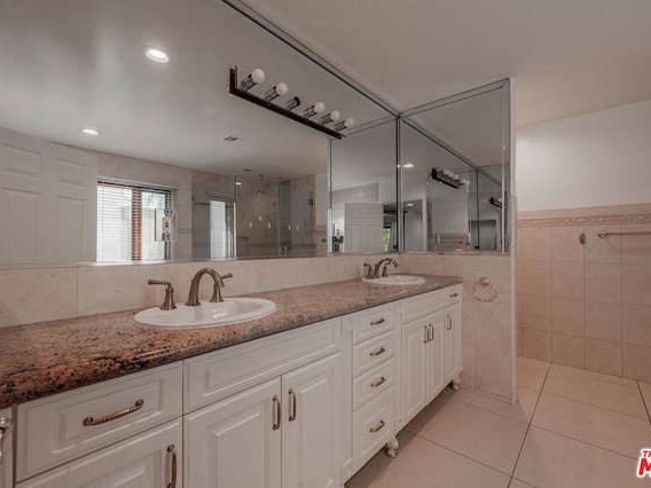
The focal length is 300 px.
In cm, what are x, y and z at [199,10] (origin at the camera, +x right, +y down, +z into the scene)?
(-59, -109, 140)

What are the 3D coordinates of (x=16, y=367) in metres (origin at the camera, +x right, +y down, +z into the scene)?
(-0.64, 0.25, 0.62)

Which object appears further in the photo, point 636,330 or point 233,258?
point 636,330

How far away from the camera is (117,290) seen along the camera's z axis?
1.15 m

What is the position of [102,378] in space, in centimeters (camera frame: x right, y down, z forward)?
(-48, 29, 65)

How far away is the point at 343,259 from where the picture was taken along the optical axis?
2.19m

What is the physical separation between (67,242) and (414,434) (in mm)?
1974

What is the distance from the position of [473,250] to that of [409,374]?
48.0 inches

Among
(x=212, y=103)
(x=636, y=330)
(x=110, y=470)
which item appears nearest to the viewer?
(x=110, y=470)

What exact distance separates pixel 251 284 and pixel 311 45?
1.48m

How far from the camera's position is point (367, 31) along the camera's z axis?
1.72m

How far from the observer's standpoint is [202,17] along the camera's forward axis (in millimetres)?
1412

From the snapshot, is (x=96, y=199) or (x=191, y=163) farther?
(x=191, y=163)

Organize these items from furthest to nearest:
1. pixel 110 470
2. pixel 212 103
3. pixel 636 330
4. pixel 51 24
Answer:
pixel 636 330
pixel 212 103
pixel 51 24
pixel 110 470

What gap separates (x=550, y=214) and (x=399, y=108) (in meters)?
1.76

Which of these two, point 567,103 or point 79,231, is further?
point 567,103

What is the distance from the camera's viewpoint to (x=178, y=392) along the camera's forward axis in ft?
2.56

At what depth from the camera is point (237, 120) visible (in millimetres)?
1579

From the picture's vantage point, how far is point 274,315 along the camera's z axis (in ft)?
3.52

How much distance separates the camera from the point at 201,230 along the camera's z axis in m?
1.39

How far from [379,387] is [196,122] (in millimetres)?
1555

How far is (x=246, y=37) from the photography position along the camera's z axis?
1.58 metres

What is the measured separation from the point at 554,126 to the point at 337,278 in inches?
104
